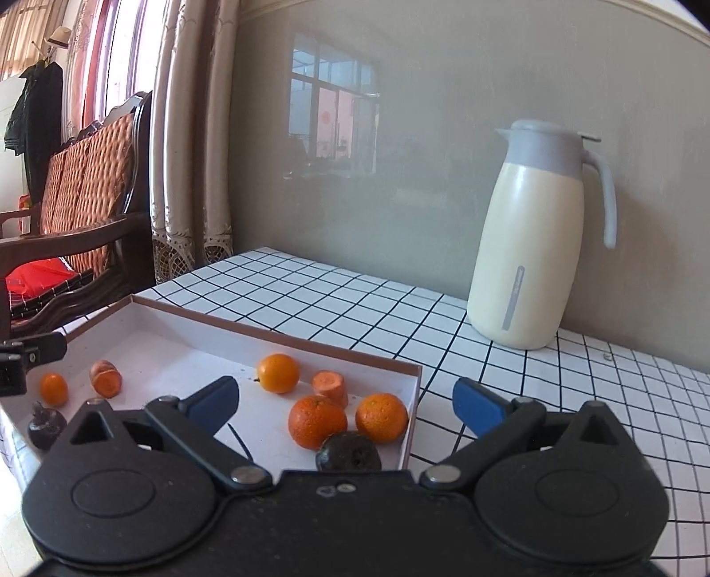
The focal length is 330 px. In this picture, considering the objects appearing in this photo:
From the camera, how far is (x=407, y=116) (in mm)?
461

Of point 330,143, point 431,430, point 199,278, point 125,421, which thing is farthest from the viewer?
point 330,143

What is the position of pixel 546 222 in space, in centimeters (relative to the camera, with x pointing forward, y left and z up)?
(30.7, -21.6, 8.6)

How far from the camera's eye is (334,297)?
0.477 meters

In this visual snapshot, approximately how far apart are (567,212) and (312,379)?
321mm

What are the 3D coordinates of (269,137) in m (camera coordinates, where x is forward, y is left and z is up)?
(0.603, 0.159, 0.334)

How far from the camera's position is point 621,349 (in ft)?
1.203

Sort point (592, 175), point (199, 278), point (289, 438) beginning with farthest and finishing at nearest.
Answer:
1. point (199, 278)
2. point (592, 175)
3. point (289, 438)

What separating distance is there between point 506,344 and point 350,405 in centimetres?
21.9

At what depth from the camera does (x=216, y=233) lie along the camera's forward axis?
660 millimetres

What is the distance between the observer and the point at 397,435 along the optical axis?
226 mm

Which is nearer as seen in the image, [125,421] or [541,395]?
[125,421]

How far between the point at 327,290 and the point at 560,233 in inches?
12.95

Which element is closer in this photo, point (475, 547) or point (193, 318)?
point (475, 547)

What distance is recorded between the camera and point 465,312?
0.457 meters

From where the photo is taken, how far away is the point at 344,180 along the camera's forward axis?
1.824 feet

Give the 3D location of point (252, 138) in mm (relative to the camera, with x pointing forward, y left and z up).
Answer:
(623, 201, 347)

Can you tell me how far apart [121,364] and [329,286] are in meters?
0.318

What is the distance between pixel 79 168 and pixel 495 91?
4.516 ft

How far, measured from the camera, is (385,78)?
453 mm

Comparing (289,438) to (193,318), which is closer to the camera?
(289,438)

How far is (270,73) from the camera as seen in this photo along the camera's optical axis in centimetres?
55.0

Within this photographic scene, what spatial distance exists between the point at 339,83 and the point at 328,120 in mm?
74
